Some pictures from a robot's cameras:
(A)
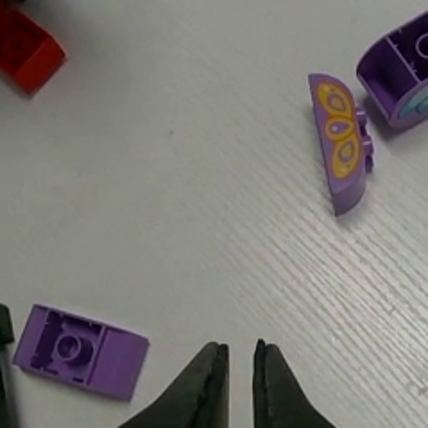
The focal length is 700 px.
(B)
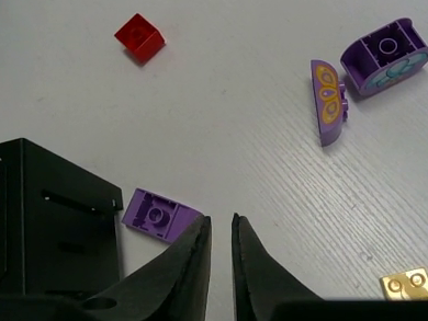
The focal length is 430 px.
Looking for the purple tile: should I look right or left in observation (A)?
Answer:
right
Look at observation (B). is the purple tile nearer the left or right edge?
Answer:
right
